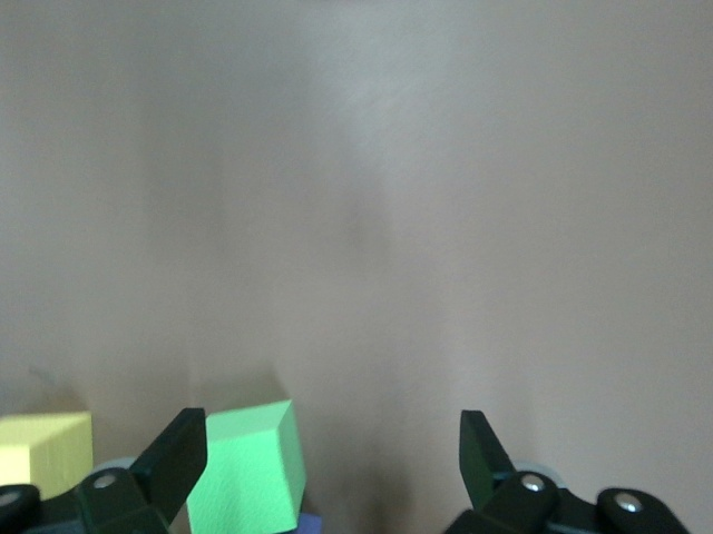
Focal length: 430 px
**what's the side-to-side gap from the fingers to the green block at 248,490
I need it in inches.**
left: 2.1

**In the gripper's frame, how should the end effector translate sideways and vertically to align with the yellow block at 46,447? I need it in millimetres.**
left: 181 / down: 53

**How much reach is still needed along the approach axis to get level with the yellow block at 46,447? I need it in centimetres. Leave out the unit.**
9.1

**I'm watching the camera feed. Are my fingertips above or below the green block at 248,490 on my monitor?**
above

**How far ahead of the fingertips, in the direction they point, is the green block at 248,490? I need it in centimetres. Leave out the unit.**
7.2

